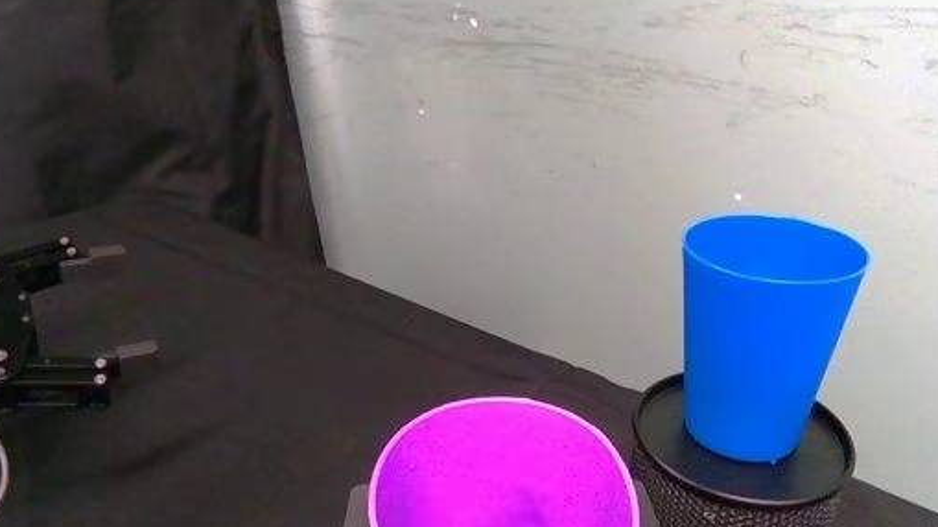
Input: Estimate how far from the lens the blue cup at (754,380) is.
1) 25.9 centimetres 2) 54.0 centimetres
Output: 1)
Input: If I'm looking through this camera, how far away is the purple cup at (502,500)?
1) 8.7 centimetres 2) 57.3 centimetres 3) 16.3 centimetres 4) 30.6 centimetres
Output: 3)
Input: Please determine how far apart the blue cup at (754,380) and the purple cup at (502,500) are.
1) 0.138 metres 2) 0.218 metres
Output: 1)
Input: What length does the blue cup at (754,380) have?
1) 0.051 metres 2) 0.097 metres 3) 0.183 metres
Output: 2)
